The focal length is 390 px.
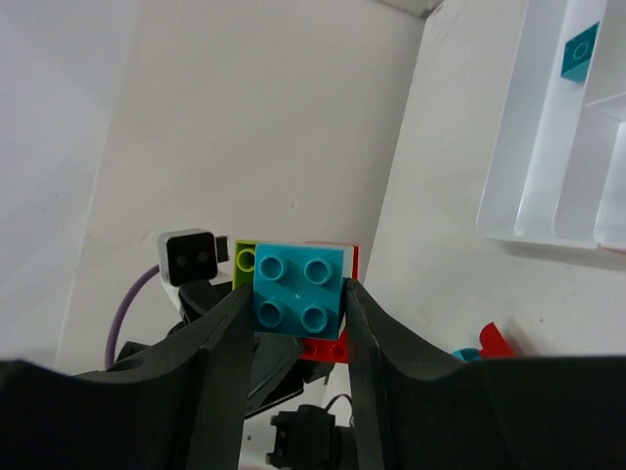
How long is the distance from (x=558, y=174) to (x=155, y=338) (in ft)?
2.375

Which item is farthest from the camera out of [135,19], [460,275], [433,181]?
[135,19]

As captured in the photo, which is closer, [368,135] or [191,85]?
[191,85]

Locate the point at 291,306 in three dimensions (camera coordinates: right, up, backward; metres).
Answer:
(-0.008, -0.023, -0.132)

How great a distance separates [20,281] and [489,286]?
0.826 metres

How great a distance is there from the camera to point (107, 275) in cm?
74.4

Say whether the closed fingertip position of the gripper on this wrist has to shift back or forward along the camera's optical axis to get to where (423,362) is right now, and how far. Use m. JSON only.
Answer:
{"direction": "back", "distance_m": 0.078}

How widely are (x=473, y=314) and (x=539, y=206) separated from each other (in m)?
0.131

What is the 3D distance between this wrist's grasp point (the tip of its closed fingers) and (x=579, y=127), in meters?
0.250

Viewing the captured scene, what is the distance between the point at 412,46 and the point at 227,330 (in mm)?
877

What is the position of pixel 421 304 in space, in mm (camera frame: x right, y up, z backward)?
(145, -90, -525)

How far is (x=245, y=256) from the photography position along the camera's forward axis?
5.86 inches

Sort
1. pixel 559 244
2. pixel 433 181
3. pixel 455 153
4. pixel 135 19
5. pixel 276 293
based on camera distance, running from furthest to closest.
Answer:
pixel 135 19
pixel 433 181
pixel 455 153
pixel 559 244
pixel 276 293

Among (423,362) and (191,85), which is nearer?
(423,362)

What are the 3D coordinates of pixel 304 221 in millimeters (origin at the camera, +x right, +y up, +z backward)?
(-21, 34, -813)

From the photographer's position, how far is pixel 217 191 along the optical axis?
77.2 centimetres

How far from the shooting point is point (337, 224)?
0.827 m

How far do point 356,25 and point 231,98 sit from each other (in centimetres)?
30.3

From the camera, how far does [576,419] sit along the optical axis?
1.19 inches

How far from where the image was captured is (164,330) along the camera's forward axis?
762mm

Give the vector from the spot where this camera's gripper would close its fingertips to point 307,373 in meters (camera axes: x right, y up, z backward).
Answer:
(0.000, -0.073, -0.112)

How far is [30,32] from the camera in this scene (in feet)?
2.315

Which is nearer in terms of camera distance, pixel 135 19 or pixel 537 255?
pixel 537 255

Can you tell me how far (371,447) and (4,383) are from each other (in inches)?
2.55

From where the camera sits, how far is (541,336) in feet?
1.031

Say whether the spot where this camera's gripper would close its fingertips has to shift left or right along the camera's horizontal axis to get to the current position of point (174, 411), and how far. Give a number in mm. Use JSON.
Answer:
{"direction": "left", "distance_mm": 17}

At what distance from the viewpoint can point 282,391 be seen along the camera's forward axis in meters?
0.264
